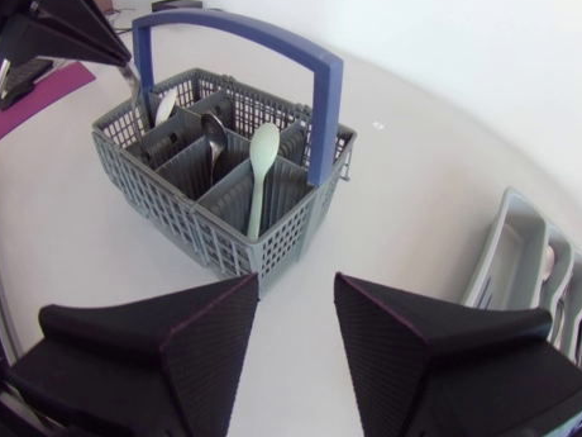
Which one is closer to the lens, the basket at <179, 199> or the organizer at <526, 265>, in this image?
basket
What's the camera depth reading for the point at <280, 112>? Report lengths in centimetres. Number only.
27.6
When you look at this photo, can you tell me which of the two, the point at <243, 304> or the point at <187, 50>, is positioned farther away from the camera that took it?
point at <187, 50>
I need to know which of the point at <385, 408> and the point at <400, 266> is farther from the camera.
point at <400, 266>
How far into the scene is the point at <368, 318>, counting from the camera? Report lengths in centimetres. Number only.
8.8
